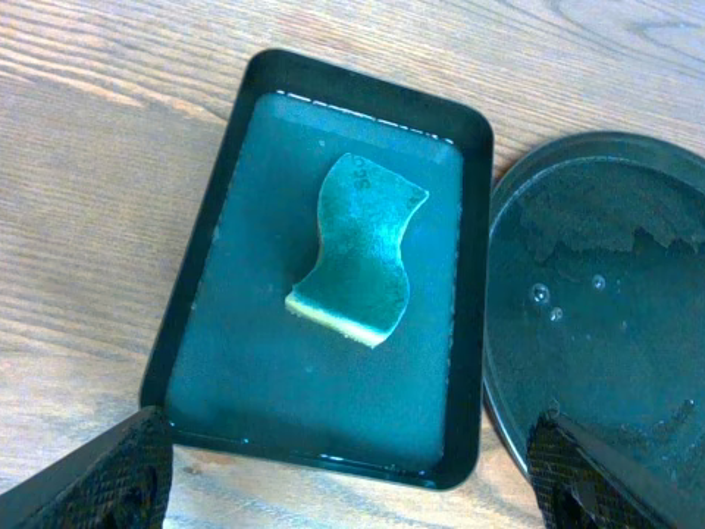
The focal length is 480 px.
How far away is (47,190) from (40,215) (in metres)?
0.018

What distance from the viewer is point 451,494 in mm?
295

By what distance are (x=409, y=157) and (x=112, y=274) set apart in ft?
0.746

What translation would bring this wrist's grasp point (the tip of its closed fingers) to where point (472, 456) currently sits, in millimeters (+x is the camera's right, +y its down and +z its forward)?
(70, 76, 178)

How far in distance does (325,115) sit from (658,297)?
306 millimetres

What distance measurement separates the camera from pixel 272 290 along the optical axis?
0.311m

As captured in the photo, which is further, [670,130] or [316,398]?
[670,130]

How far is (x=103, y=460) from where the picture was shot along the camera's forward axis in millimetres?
70

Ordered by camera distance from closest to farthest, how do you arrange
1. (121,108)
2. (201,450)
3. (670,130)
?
(201,450)
(121,108)
(670,130)

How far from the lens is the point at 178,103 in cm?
35.0

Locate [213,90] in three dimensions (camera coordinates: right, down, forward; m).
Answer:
(-0.106, -0.132, 0.362)

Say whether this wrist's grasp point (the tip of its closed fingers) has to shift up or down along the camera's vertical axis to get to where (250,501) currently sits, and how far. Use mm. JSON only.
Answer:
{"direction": "down", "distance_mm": 99}

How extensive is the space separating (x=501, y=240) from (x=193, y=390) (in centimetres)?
24.5

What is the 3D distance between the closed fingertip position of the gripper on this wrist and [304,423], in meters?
0.201

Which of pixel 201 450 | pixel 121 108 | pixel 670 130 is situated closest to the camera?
pixel 201 450

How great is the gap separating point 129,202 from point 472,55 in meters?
0.324

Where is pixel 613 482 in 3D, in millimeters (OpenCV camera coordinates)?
(37, 31, 67)

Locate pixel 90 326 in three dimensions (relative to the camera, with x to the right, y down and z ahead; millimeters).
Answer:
(-155, 37, 280)

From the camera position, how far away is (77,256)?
0.963 feet

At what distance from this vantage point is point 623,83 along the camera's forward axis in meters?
0.477

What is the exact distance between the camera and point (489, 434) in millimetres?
315

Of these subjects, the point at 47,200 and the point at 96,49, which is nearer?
the point at 47,200

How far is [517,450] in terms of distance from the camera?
11.75 inches

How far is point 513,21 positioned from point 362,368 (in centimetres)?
38.2

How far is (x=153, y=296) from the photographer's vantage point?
0.970 ft

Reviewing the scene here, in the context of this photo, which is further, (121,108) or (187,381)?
(121,108)

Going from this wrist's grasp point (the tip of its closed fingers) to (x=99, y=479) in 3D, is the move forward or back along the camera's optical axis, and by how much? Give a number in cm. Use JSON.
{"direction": "back", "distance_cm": 2.6}
